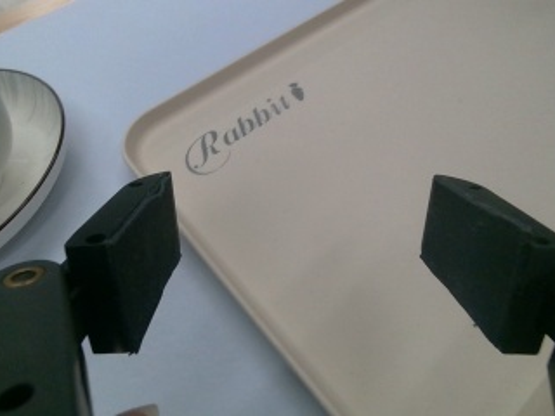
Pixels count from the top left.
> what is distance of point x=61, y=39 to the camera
Approx. 34.4 centimeters
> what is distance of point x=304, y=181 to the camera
Approx. 22.3 centimeters
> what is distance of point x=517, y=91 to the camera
Approx. 25.0 centimeters
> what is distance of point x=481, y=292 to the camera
Approx. 8.5 centimeters
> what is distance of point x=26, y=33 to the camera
Approx. 35.5 centimeters
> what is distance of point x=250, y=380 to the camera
Approx. 16.6 centimeters
